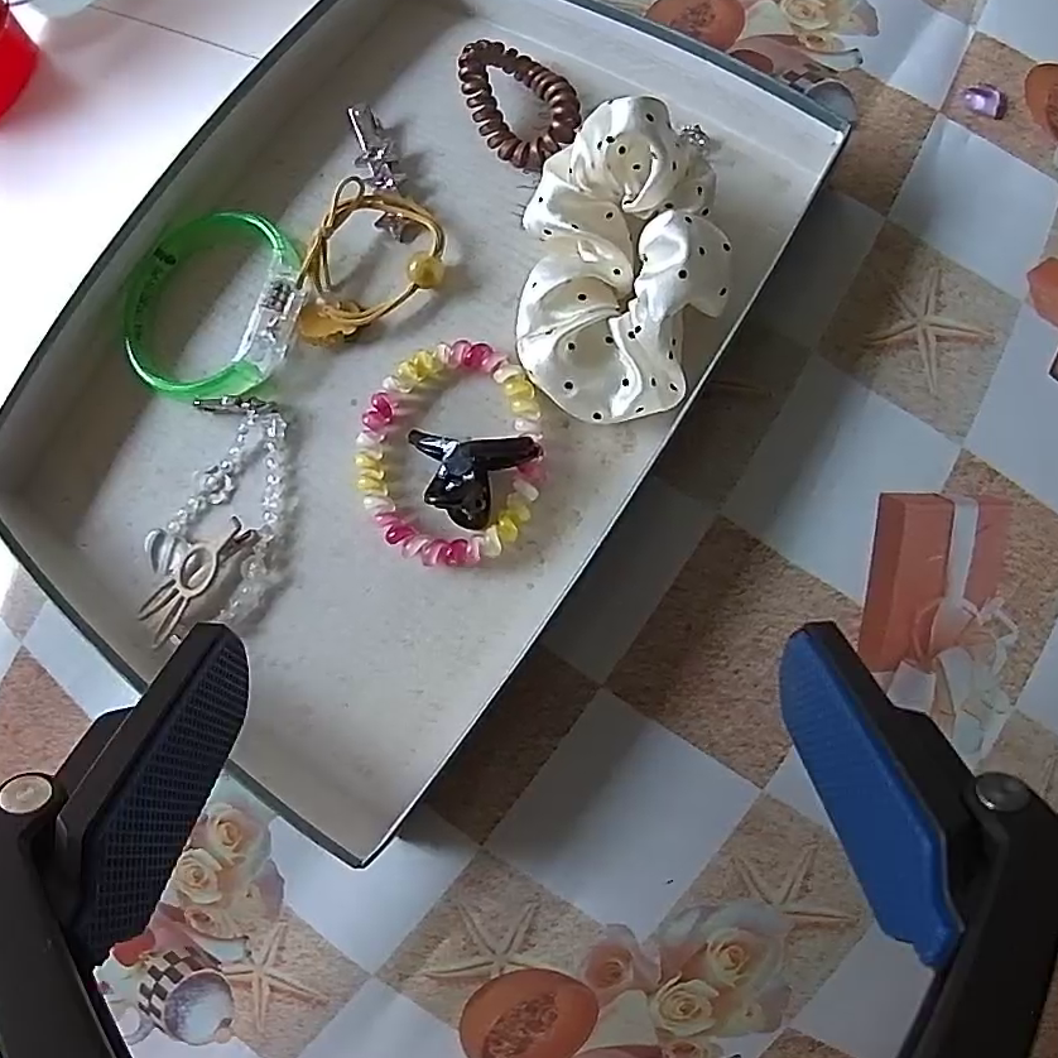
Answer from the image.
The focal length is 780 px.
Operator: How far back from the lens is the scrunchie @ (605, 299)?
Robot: The depth is 24.8 cm.
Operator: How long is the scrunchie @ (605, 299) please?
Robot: 10.0 cm, roughly.
